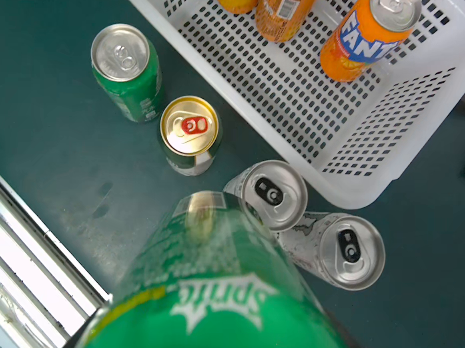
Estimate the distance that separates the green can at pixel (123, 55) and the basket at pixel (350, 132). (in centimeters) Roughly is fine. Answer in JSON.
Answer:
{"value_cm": 31}
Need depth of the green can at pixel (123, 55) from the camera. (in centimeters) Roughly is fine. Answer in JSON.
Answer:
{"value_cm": 26}
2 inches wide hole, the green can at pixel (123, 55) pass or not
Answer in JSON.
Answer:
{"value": false}
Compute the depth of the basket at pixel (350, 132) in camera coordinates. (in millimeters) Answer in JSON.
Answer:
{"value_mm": 378}
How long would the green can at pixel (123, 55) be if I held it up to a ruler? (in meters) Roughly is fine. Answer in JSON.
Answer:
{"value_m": 0.11}
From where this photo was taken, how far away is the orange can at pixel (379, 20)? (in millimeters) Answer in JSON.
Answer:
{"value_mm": 276}
